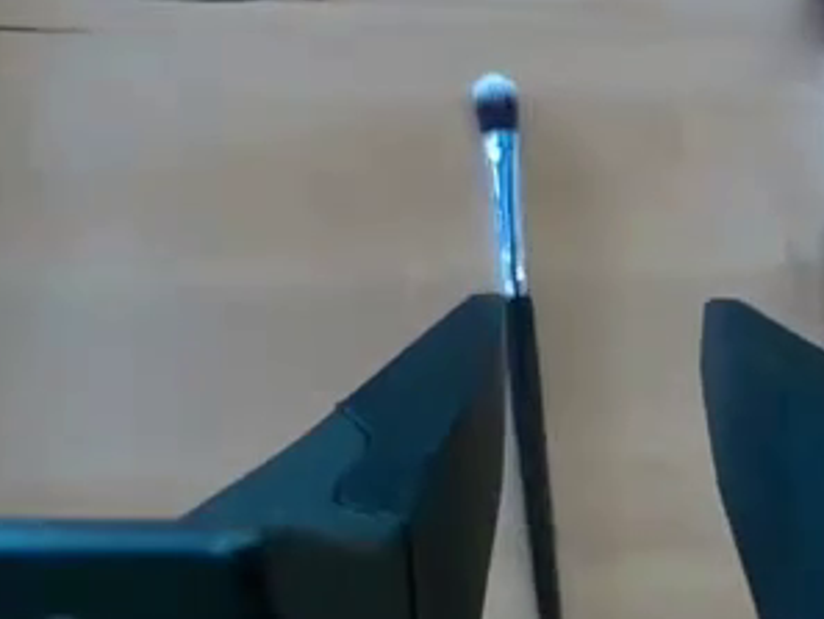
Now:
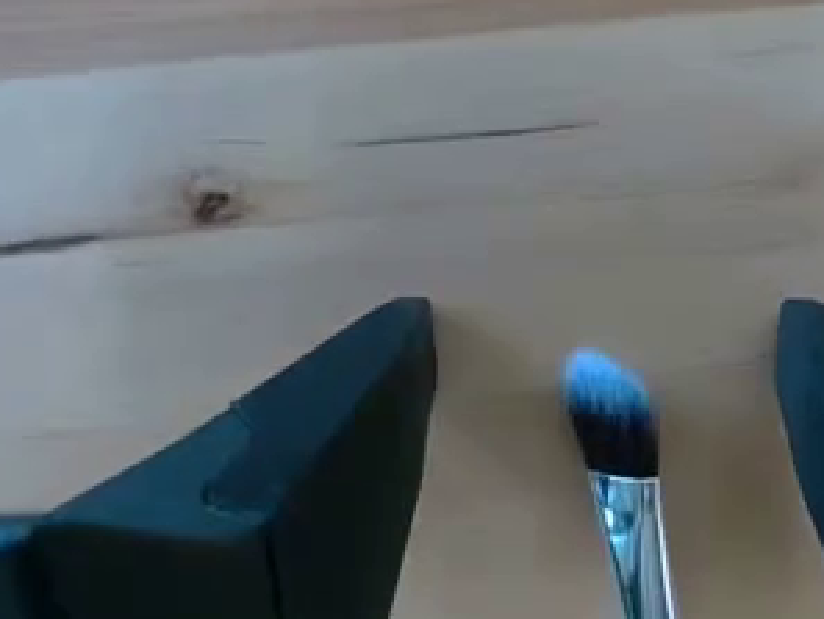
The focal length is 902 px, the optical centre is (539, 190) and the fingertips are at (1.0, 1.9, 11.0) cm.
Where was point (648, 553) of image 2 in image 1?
[503, 173]
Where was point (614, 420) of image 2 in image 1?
[497, 105]
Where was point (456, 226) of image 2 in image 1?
[431, 12]
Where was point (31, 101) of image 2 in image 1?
out of view
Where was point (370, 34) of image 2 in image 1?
out of view
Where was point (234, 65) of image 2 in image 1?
out of view
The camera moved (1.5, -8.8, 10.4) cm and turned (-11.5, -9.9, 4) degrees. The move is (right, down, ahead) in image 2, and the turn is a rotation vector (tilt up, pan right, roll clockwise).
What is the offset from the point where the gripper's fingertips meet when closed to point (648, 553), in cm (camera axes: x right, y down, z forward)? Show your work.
In image 1: (503, 173)
Lens distortion: small
Without the rotation = (503, 173) rotated by (11.5, 9.9, -4) degrees = (653, -15)
Parallax in y = -15 − 553 = -568 px
Pixels from centre = -15 − 190 = -205 px
Depth = (focal length × move down − pixels from centre × move ahead) / parallax = (902 × (-8.8) − (-205) × 10.4) / (-568) = (-7937.6 − (-2132)) / (-568) = -5805.6 / (-568) = 10.2 cm
Right of the camera = (x − centre x) × depth / focal length = (648 − 539) × 10.2 / 902 = 1.2 cm
Down from the camera = (y − centre y) × depth / focal length = (553 − 190) × 10.2 / 902 = 4.1 cm
Offset = (right, down, depth) − fingertips = (1.2, 4.1, 10.2) − (1.0, 1.9, 11.0) = (0.2, 2.2, -0.8) cm
Would closing now pinch that exact spot? no
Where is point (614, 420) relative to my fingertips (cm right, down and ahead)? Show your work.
In image 1: (497, 105)
Lens distortion: small
Without the rotation = (497, 105) rotated by (11.5, 9.9, -4) degrees = (643, -88)
Parallax in y = -88 − 420 = -508 px
Pixels from centre = -88 − 190 = -278 px
Depth = (focal length × move down − pixels from centre × move ahead) / parallax = (902 × (-8.8) − (-278) × 10.4) / (-508) = (-7937.6 − (-2891.2)) / (-508) = -5046.4 / (-508) = 9.9 cm
Right of the camera = (x − centre x) × depth / focal length = (614 − 539) × 9.9 / 902 = 0.8 cm
Down from the camera = (y − centre y) × depth / focal length = (420 − 190) × 9.9 / 902 = 2.5 cm
Offset = (right, down, depth) − fingertips = (0.8, 2.5, 9.9) − (1.0, 1.9, 11.0) = (-0.2, 0.6, -1.1) cm
Would closing now pinch that exact spot? yes
